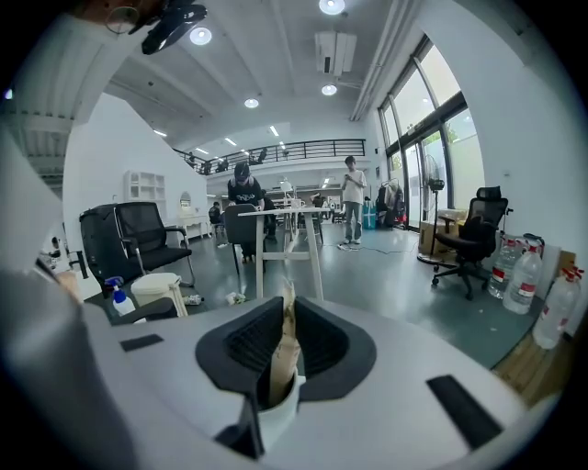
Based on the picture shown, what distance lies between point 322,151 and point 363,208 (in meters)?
3.108

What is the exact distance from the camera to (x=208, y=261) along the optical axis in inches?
79.95

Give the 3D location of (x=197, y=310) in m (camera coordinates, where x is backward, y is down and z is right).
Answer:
(-0.890, 0.638, -0.768)

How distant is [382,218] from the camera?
382.5 cm

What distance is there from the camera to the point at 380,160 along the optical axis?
12.696 ft

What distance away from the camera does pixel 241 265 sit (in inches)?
72.20

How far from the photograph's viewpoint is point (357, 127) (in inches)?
185.02

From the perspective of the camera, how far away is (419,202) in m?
2.694

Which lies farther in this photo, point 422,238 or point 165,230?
point 422,238

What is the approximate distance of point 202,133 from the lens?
5.205 metres

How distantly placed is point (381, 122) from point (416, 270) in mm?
5136

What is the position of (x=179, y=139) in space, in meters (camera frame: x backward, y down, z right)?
(-5.233, -4.787, -5.924)

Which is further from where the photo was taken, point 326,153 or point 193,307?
point 326,153

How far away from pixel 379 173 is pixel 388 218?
164.0 cm

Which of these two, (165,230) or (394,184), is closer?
(165,230)

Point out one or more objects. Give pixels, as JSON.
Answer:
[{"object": "tan paper-wrapped toothbrush", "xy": [283, 359]}]

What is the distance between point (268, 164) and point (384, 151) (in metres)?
4.382

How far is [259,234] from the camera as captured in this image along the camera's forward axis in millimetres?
942
